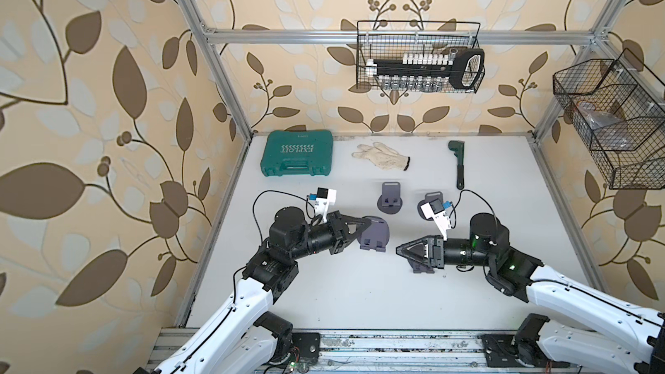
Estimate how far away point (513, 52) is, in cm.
98.1
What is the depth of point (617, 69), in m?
0.821
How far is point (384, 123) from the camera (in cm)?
123.2
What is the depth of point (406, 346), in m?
0.767
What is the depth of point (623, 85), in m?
0.800
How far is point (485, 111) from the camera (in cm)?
117.2
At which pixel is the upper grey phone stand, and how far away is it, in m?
(436, 197), 0.957 m
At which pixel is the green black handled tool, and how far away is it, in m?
(458, 146), 1.167 m
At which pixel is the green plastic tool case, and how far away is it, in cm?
(299, 152), 110.3 cm
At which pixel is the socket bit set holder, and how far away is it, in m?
(461, 68), 0.838 m
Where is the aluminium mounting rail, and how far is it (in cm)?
(340, 351), 76.9 cm
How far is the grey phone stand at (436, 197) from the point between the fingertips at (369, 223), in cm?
31.8
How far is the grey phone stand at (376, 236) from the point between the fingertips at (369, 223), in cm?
3.8
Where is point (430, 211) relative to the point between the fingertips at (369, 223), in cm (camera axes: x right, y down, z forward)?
13.6, -3.3, -4.3
